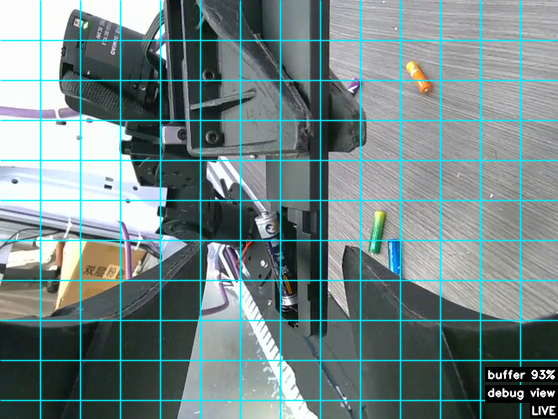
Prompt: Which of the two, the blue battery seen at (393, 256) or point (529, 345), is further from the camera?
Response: As for the blue battery seen at (393, 256) and point (529, 345), the farther away is the blue battery seen at (393, 256).

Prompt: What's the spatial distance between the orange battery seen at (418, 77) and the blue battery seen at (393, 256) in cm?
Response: The distance separating the orange battery seen at (418, 77) and the blue battery seen at (393, 256) is roughly 18.2 cm.

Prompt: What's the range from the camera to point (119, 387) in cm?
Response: The camera is separated from point (119, 387) by 7.0 cm.

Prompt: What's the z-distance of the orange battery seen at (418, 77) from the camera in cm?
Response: The camera is separated from the orange battery seen at (418, 77) by 34.3 cm.

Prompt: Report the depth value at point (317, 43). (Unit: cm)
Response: By my estimate, point (317, 43) is 11.8 cm from the camera.

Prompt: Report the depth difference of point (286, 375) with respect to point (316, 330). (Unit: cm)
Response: Along the viewing axis, point (286, 375) lies beyond point (316, 330) by 25.7 cm.

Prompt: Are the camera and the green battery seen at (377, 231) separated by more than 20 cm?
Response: Yes

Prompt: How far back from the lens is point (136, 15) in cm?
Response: From the lens, point (136, 15) is about 57.5 cm away.

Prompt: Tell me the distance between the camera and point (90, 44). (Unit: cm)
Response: The depth at point (90, 44) is 21.4 cm.

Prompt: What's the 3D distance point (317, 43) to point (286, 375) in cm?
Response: The Euclidean distance from point (317, 43) to point (286, 375) measures 37.5 cm.

